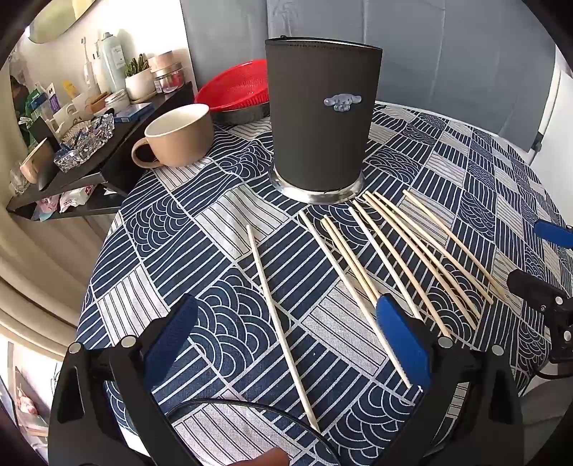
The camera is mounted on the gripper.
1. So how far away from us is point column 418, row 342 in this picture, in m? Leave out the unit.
0.066
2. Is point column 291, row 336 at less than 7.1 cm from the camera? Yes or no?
no
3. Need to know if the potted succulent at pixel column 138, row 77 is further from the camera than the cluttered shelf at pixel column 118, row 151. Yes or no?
yes
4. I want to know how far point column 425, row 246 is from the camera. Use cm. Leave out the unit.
19.2
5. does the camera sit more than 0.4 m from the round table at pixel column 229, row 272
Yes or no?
no
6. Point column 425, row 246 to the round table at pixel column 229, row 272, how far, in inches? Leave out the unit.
7.6
